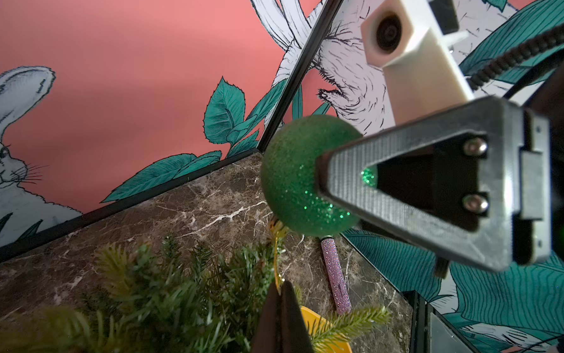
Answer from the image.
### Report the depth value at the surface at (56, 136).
Approximately 32.3 centimeters

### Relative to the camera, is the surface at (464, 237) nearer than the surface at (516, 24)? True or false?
True

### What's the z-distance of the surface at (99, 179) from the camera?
Approximately 42.3 centimeters

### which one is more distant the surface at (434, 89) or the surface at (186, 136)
The surface at (186, 136)

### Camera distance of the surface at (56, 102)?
Approximately 29.8 centimeters

